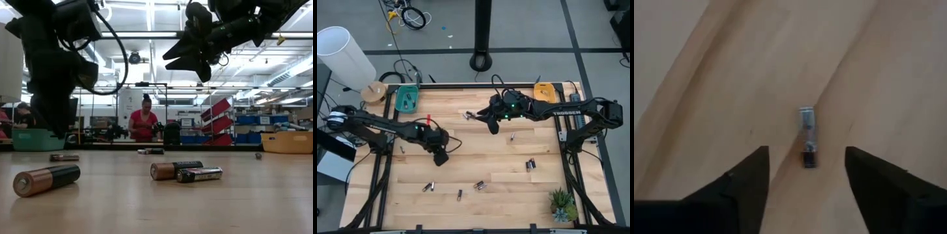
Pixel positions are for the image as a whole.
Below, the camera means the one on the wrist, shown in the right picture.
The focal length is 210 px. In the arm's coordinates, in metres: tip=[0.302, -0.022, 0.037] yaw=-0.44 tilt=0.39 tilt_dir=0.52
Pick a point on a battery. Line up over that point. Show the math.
Battery: pixel (808, 137)
Spot straight below the gripper: (789, 144)
Gap right in the picture ~ 0.013 m
Gap up in the picture ~ 0.004 m
Picture right, in the arm's axes = (cos(yaw), sin(yaw)) = (cos(-0.44), sin(-0.44)) = (0.905, -0.426)
Picture up, in the arm's axes = (-sin(yaw), cos(yaw)) = (0.426, 0.905)
Move = gap right * picture right + gap up * picture up = 0.013 * (0.905, -0.426) + 0.004 * (0.426, 0.905) = (0.013, -0.002) m
New position = tip + move = (0.302, -0.022) + (0.013, -0.002) = (0.315, -0.024) m
Distance to move = sqrt(0.013**2 + (-0.002)**2) = 0.013 m
Lined up before the move (within 0.02 m)? 0.013 < 0.02, so yes
